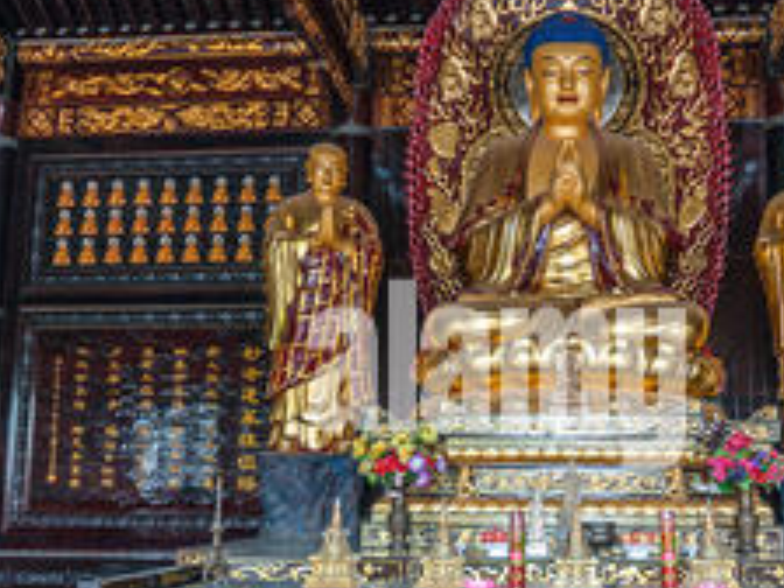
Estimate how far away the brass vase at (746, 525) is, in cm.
365.4
